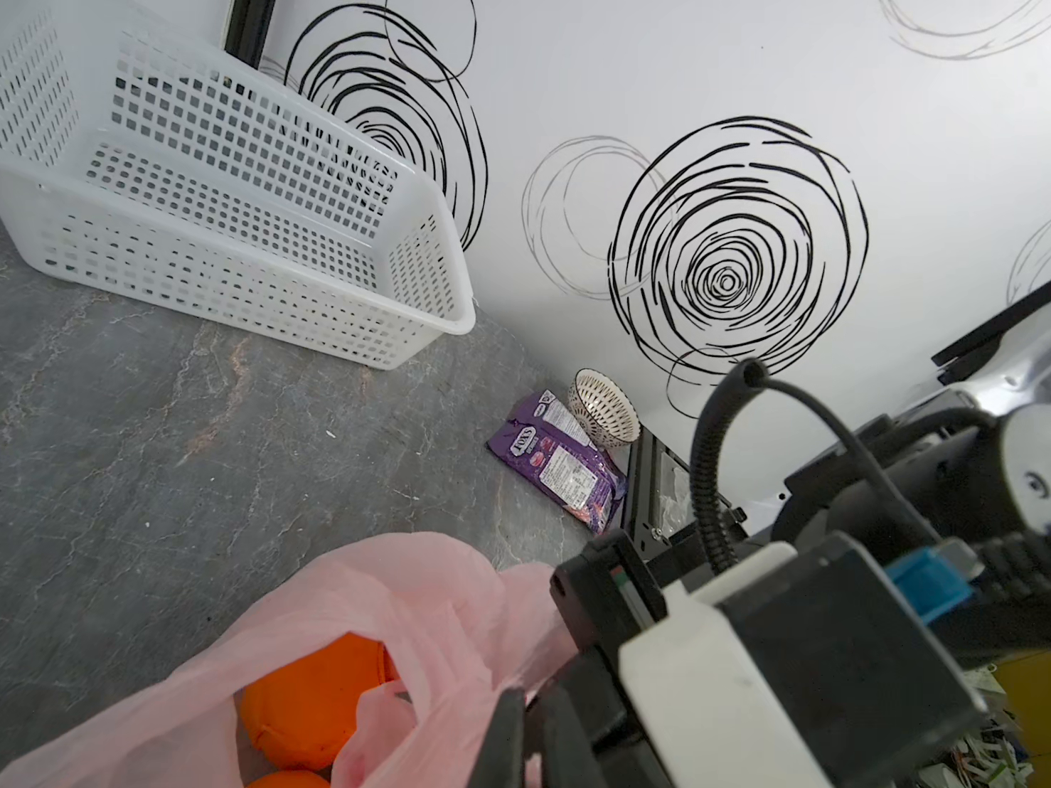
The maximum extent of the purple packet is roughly 0.16 metres.
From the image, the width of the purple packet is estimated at 0.09 metres.
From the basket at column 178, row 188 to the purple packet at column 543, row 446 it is 0.43 metres.
